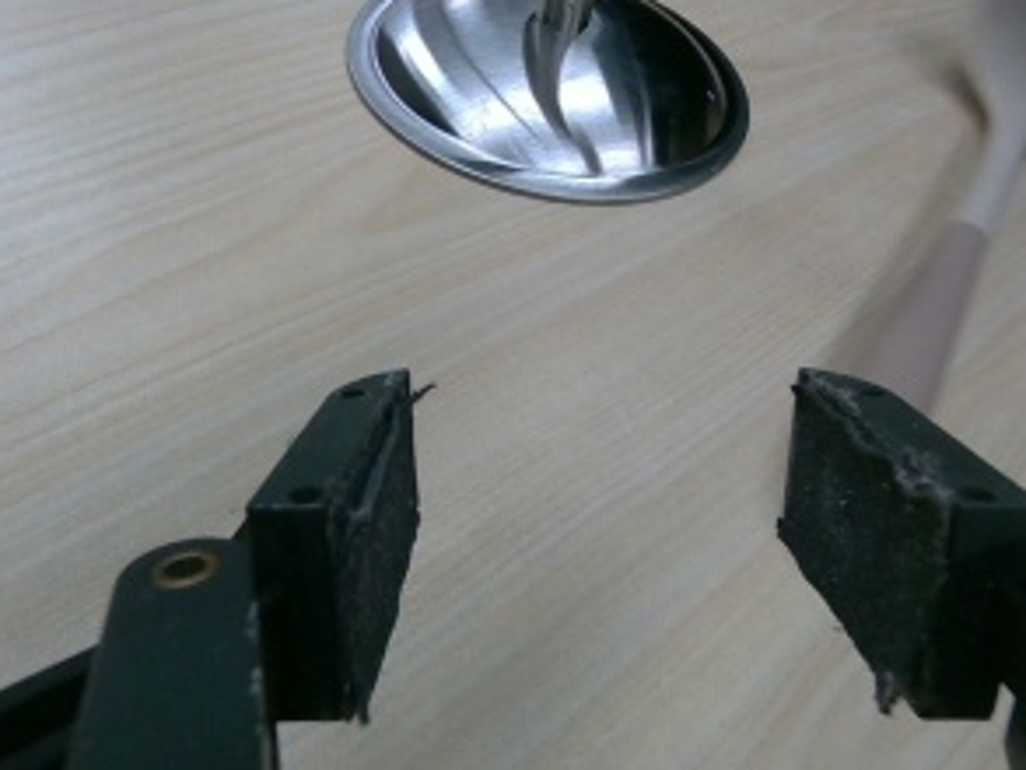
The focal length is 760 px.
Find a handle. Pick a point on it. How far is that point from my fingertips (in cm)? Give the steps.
Where the fingertips would meet: pixel (607, 421), depth: about 11.4 cm
Handle: pixel (905, 358), depth: about 23.2 cm
Forward = object depth - fingertip depth = 23.2 - 11.4 = 11.8 cm
Right of the fingertips: about 10.1 cm
Down from the fingertips: about -1.1 cm
Distance = sqrt(forward^2 + right^2 + down^2) = sqrt(11.8^2 + 10.1^2 + (-1.1)^2) = 15.6 cm
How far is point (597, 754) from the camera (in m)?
0.149
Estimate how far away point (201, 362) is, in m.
0.185
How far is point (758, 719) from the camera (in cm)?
15.9
